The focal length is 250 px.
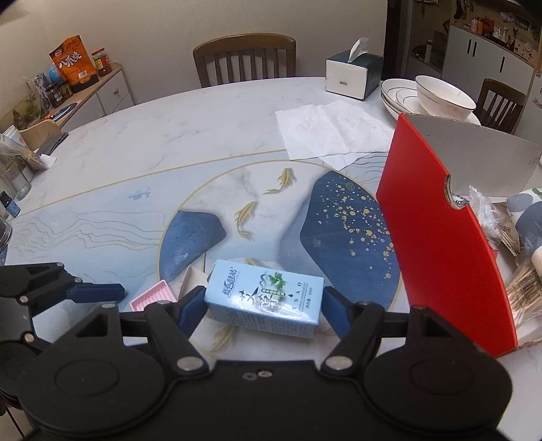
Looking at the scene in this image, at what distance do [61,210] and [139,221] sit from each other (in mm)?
180

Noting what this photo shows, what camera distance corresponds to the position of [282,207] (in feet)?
0.88

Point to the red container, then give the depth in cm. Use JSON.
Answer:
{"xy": [440, 237], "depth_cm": 14.6}

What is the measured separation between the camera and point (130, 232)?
266 millimetres

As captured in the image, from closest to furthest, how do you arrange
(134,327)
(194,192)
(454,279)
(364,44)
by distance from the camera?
(134,327) → (454,279) → (194,192) → (364,44)

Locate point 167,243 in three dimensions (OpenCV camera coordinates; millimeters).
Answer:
(-103, 12, 252)

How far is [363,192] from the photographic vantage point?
0.896ft

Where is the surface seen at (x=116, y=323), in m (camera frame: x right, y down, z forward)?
(-0.049, 0.030, 0.069)

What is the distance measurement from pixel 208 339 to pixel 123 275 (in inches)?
4.63

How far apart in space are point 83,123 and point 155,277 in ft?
2.43

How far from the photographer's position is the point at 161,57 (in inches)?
34.46

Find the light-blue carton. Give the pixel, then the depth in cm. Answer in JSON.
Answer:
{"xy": [266, 297], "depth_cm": 12.9}

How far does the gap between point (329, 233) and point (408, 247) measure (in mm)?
79

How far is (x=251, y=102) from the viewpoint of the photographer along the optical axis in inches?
16.96

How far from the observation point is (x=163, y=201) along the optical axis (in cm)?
29.0

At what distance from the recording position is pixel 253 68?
981 mm

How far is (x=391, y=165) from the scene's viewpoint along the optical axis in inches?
8.61

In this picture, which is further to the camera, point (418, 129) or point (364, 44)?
point (364, 44)

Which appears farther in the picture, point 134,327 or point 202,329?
point 202,329
